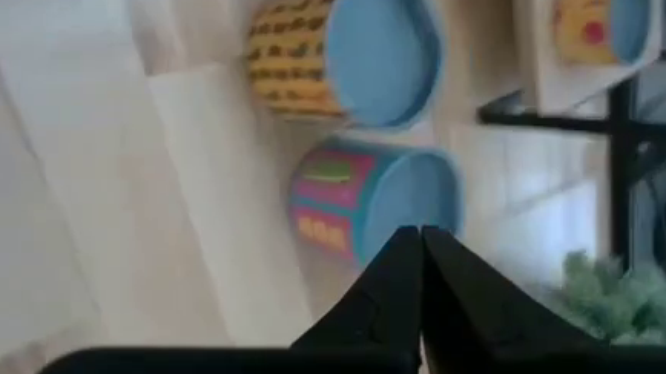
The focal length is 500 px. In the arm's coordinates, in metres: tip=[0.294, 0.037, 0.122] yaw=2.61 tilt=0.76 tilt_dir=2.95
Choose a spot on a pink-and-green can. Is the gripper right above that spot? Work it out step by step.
Pink-and-green can: pixel (369, 201)
Where the gripper would land: (180, 177)
Offset right in the picture ~ 0.059 m
Offset up in the picture ~ -0.009 m
Picture right, in the arm's axes = (cos(yaw), sin(yaw)) = (cos(2.61), sin(2.61)) = (-0.862, 0.507)
Picture up, in the arm's axes = (-sin(yaw), cos(yaw)) = (-0.507, -0.862)
Move = offset right * picture right + offset up * picture up = 0.059 * (-0.862, 0.507) + (-0.009) * (-0.507, -0.862) = (-0.046, 0.038) m
Target = tip + move = (0.294, 0.037) + (-0.046, 0.038) = (0.248, 0.075) m
Length of the move = sqrt((-0.046)**2 + 0.038**2) = 0.060 m
Lined up (within 0.02 m)? 0.060 >= 0.02, so no
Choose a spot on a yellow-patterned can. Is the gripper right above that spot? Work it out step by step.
Yellow-patterned can: pixel (341, 51)
Where the gripper would land: (180, 177)
Offset right in the picture ~ 0.042 m
Offset up in the picture ~ 0.051 m
Picture right, in the arm's axes = (cos(yaw), sin(yaw)) = (cos(2.61), sin(2.61)) = (-0.862, 0.507)
Picture up, in the arm's axes = (-sin(yaw), cos(yaw)) = (-0.507, -0.862)
Move = offset right * picture right + offset up * picture up = 0.042 * (-0.862, 0.507) + 0.051 * (-0.507, -0.862) = (-0.062, -0.023) m
Target = tip + move = (0.294, 0.037) + (-0.062, -0.023) = (0.232, 0.014) m
Length of the move = sqrt((-0.062)**2 + (-0.023)**2) = 0.066 m
Lined up (within 0.02 m)? 0.066 >= 0.02, so no
